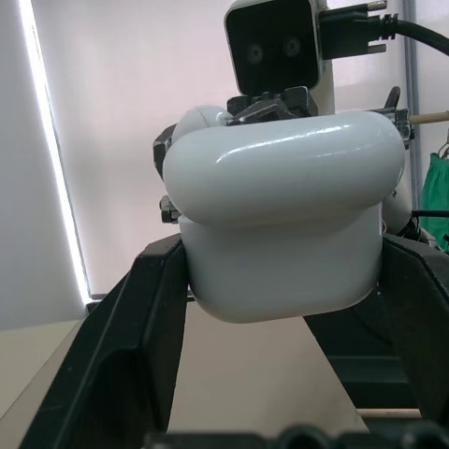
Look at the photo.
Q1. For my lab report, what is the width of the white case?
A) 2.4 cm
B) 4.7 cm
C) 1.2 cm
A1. B

